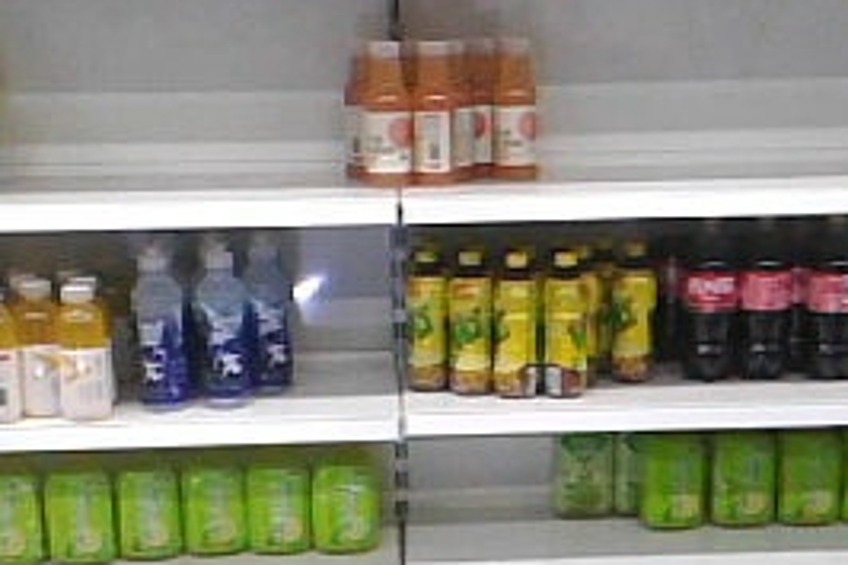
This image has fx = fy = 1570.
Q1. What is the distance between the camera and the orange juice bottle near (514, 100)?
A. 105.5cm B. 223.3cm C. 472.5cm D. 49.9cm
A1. B.

